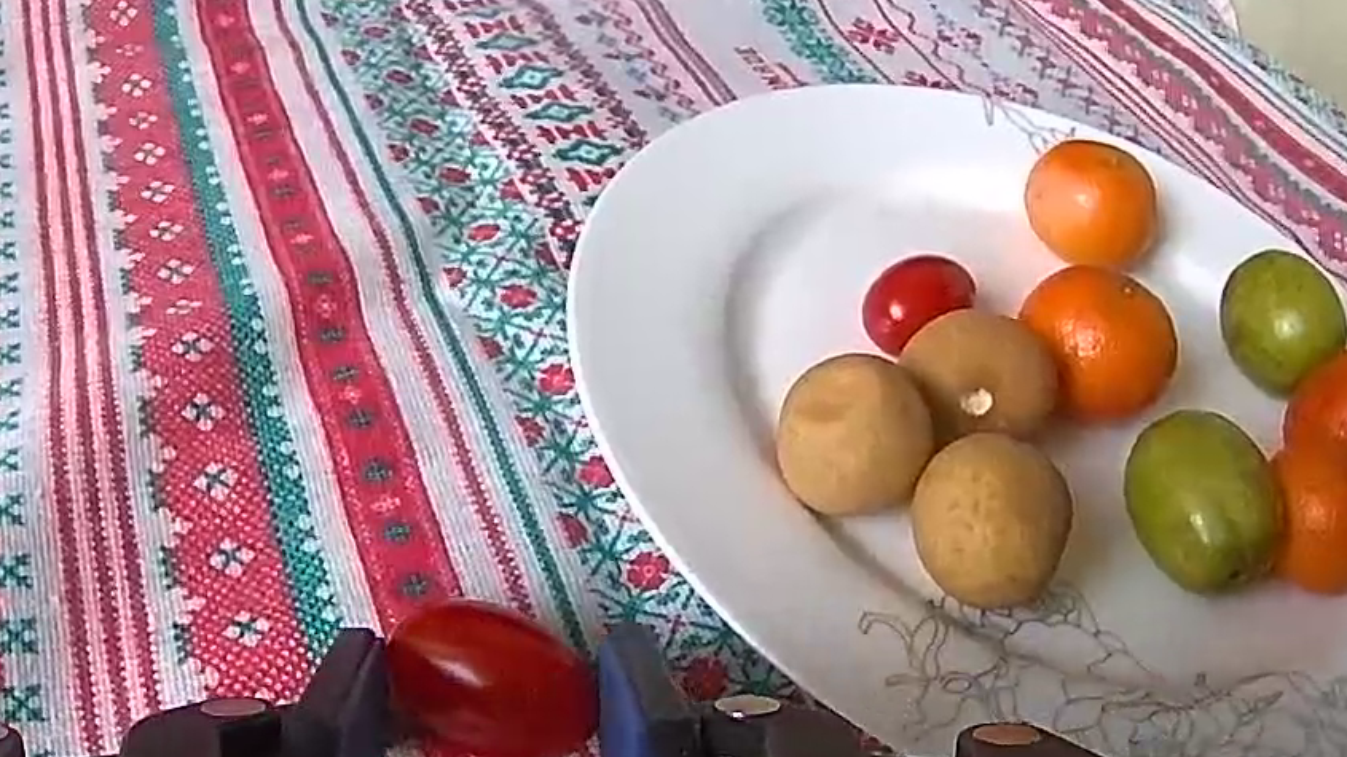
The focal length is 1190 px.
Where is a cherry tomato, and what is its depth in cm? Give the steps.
Position in the image: (485, 676)
Opposite edges: (474, 751), (511, 612)
Size in pixels = sqrt((511 - 474)^2 + (751 - 612)^2) = 144 px
True size ≈ 2.0 cm
Depth = focal length * true size / size in pixels = 1190 * 2.0 / 144 = 16.5 cm
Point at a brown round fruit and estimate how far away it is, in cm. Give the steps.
Position in the image: (858, 424)
Opposite edges: (775, 449), (932, 417)
Size in pixels = sqrt((932 - 775)^2 + (449 - 417)^2) = 160 px
True size ≈ 2.6 cm
Depth = focal length * true size / size in pixels = 1190 * 2.6 / 160 = 19.3 cm
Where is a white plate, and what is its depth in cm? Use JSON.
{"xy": [724, 266], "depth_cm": 23.5}
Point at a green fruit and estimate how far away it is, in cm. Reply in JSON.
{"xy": [1202, 496], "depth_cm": 17.6}
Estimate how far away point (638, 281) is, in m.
0.223
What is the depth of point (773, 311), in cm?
23.3
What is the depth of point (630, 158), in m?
0.250
